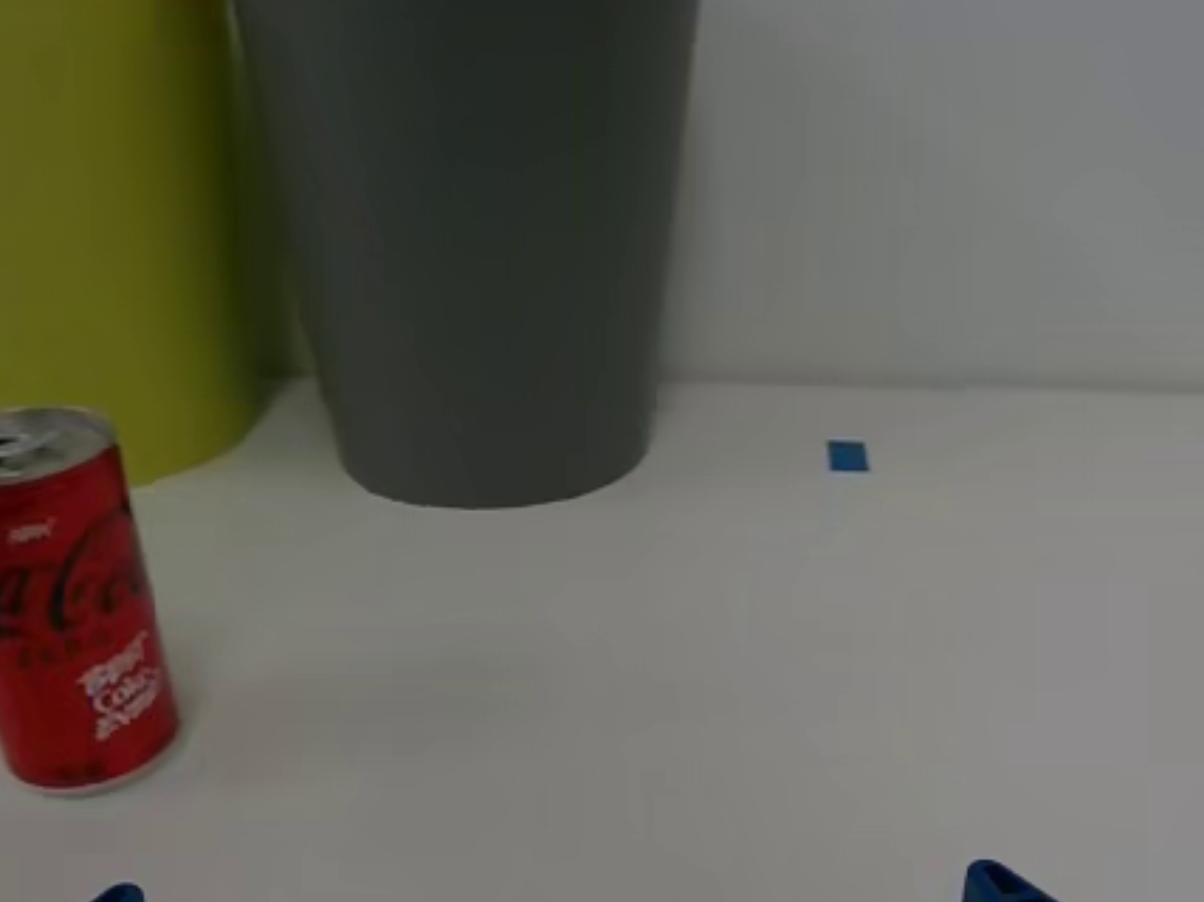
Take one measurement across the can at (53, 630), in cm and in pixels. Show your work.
Physical size ≈ 10.9 cm
Edges: (3, 413), (89, 786)
Apparent size = √((89 - 3)² + (786 - 413)²) = 383 px
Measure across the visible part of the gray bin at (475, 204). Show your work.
Physical size ≈ 16.8 cm
Edges: (279, 220), (674, 210)
Apparent size = √((674 - 279)² + (220 - 210)²) = 395 px
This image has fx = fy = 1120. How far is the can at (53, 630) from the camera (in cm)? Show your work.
Depth = focal length · physical size / apparent size = 1120 · 10.9 / 383 = 31.9 cm
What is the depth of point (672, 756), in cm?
33.6
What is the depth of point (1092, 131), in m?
0.55
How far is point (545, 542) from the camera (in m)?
0.46
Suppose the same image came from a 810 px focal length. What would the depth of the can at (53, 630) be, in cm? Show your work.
Depth = focal length · physical size / apparent size = 810 · 10.9 / 383 = 23.1 cm
